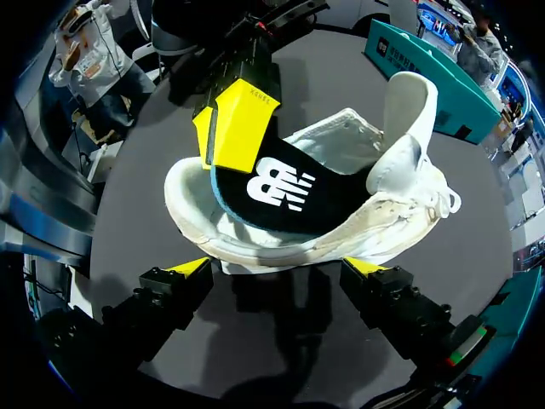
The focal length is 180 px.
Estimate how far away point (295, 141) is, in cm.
12.2
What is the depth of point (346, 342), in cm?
13.5
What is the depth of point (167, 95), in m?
0.32
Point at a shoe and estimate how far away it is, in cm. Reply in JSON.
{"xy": [410, 191], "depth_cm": 8.3}
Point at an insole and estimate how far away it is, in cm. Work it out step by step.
Location: (290, 195)
Edges: (276, 230), (300, 150)
Size in pixels = √((300 − 276)² + (230 − 150)²) = 84 px
Actual size ≈ 5.2 cm
Depth = focal length × actual size ÷ size in pixels = 180 × 5.2 ÷ 84 = 11.1 cm
